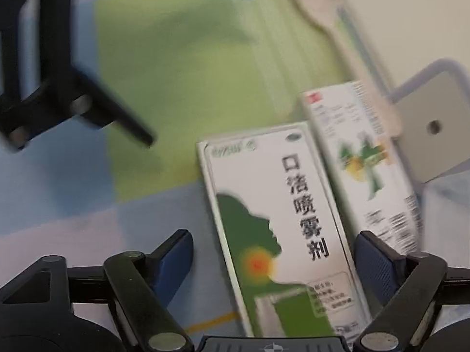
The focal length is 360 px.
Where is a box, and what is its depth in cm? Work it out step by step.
Location: (283, 240)
Opposite edges: (224, 256), (341, 224)
Size in pixels = √((341 - 224)² + (256 - 224)²) = 121 px
Actual size ≈ 5.2 cm
Distance = focal length × actual size / size in pixels = 360 × 5.2 / 121 = 15.5 cm
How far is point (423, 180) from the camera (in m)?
0.19
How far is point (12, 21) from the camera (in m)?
0.09
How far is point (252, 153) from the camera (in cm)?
15.9
